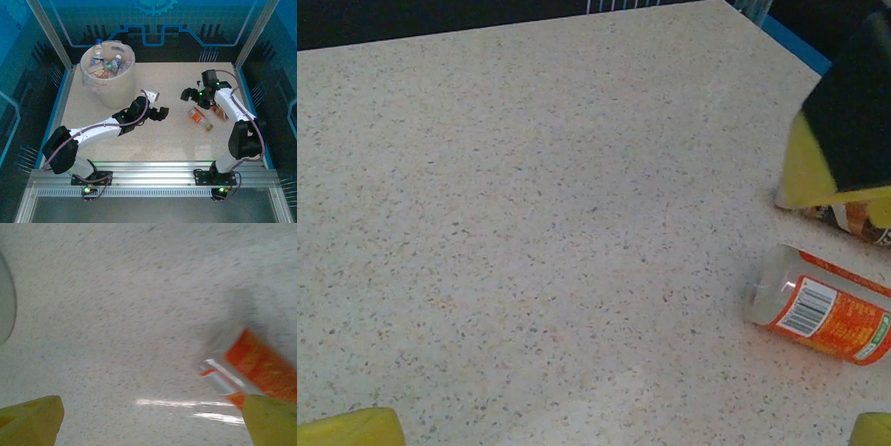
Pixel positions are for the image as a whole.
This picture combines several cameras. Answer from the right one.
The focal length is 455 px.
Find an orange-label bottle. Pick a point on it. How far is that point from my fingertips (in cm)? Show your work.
Where the fingertips would meet: at (624, 435), depth: about 9.3 cm
Orange-label bottle: at (833, 321), depth: about 29.0 cm
Ahead = object depth - fingertip depth = 29.0 - 9.3 = 19.7 cm
Right of the fingertips: about 13.7 cm
Down from the fingertips: about -0.1 cm
Straight-line distance = sqrt(ahead^2 + right^2 + down^2) = sqrt(19.7^2 + 13.7^2 + (-0.1)^2) = 24.0 cm
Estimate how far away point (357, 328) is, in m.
0.279
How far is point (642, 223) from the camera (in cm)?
37.4
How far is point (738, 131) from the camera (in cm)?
47.4
